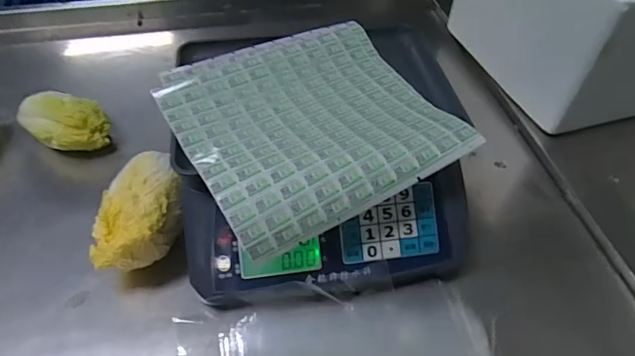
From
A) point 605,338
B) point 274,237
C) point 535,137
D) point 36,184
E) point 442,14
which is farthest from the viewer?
point 442,14

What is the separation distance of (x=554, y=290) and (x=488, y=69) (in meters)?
0.420

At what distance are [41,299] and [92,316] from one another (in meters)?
0.061

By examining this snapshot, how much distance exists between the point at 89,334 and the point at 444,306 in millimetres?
391

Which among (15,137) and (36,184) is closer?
(36,184)

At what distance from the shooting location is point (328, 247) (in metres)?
0.518

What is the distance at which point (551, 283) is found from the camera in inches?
21.43

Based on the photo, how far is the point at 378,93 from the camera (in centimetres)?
58.1

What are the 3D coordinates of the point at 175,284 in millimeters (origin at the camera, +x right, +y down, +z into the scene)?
(-169, 127, 549)

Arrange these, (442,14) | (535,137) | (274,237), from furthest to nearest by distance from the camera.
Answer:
(442,14) → (535,137) → (274,237)

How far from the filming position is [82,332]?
0.505 meters

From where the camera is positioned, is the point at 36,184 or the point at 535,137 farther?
the point at 535,137

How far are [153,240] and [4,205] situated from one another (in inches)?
10.42

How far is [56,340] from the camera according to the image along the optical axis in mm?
495

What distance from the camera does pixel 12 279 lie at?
53.5cm

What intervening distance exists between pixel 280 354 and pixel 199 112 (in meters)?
0.284

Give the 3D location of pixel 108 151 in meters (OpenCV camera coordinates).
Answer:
(-0.316, -0.040, 0.697)

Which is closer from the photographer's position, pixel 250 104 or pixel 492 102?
pixel 250 104

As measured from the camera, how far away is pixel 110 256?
493 mm

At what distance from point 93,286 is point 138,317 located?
7.0 cm

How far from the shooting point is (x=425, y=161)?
0.490 meters

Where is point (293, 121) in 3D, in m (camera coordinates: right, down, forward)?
(-0.028, -0.067, 0.543)

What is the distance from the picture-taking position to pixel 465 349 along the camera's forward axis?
46.9 centimetres
